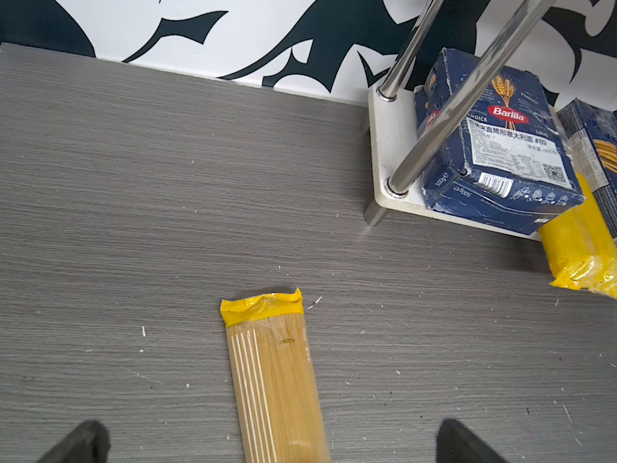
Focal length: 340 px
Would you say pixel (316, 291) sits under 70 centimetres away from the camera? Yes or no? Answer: Yes.
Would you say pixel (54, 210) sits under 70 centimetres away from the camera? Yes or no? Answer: Yes.
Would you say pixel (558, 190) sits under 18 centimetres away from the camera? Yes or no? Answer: No.
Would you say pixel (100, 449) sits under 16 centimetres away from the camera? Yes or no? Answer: Yes.
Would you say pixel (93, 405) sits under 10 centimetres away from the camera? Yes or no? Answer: No.
